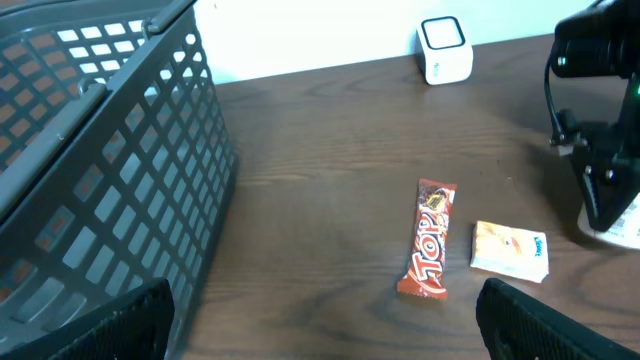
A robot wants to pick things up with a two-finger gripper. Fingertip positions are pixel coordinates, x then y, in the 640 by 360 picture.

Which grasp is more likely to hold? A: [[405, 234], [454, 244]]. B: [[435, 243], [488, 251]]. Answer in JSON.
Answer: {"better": "A", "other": "finger_hits_object"}

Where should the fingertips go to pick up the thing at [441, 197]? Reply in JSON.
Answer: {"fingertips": [[406, 229], [454, 237]]}

